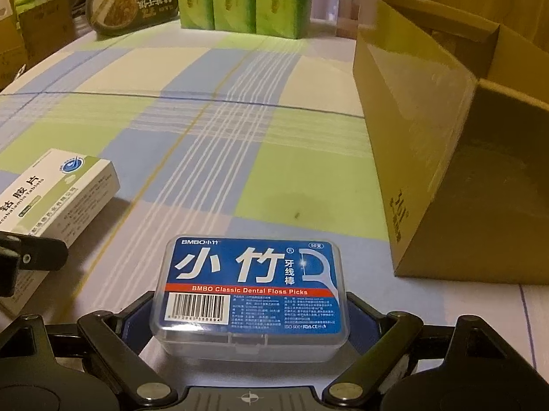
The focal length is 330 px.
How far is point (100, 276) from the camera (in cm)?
19.2
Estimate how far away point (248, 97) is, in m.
0.357
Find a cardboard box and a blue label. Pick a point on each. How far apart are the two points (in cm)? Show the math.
Cardboard box: pixel (485, 135), depth: about 11.2 cm
Blue label: pixel (224, 283), depth: about 12.6 cm
Offset in the image plane: about 12.7 cm
Depth offset = 12.6 - 11.2 = 1.4 cm
Total distance = sqrt(offset in the image plane^2 + depth offset^2) = sqrt(12.7^2 + 1.4^2) = 12.8 cm
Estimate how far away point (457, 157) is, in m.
0.123
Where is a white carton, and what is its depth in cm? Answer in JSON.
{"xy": [53, 200], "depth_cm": 18.5}
